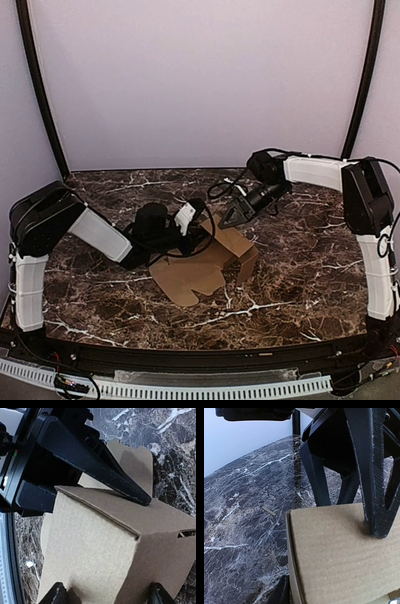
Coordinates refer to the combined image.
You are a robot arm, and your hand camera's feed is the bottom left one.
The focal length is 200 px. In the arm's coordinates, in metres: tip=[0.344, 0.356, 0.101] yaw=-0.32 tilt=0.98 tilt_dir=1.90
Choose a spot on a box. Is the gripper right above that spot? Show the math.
Box: pixel (102, 548)
Where the gripper would land: (108, 592)
Gap right in the image: about 0.010 m, after correcting for the viewing angle (in raw pixels, the point is left of the landing spot)
Gap up in the image: about 0.023 m
Image right, in the arm's axes = (cos(yaw), sin(yaw)) = (cos(-0.32), sin(-0.32)) = (0.949, -0.315)
Image up, in the arm's axes = (-sin(yaw), cos(yaw)) = (0.315, 0.949)
Move = gap right * image right + gap up * image up = 0.010 * (0.949, -0.315) + 0.023 * (0.315, 0.949) = (0.017, 0.019) m
Goal = tip + move = (0.344, 0.356) + (0.017, 0.019) = (0.361, 0.375) m
Length of the move = sqrt(0.017^2 + 0.019^2) = 0.025 m
Lined up (within 0.02 m)? 0.025 >= 0.02, so no
